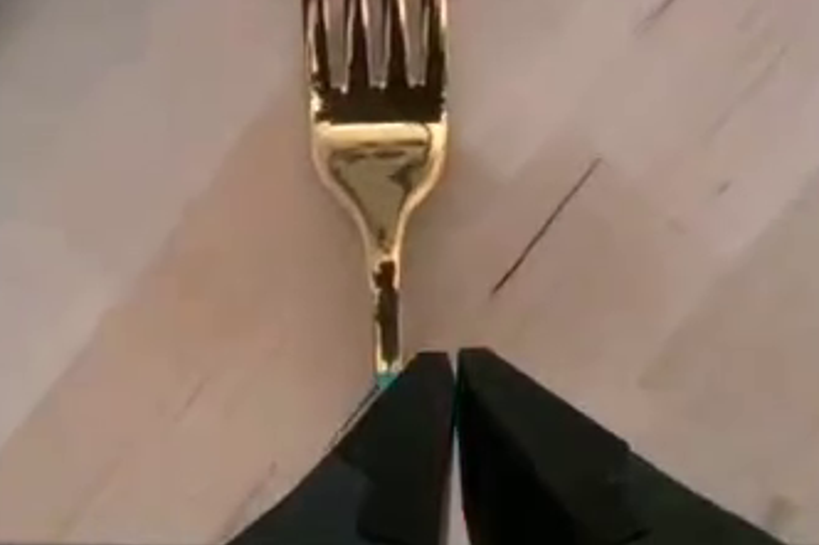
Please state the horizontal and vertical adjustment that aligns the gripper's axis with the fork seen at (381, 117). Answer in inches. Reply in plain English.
The in-plane displacement from the gripper axis to the fork seen at (381, 117) amounts to 0.4in left and 1.1in up.
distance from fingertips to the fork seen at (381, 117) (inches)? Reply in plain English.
From the end effector fingertips to the fork seen at (381, 117) it is 2.2in.
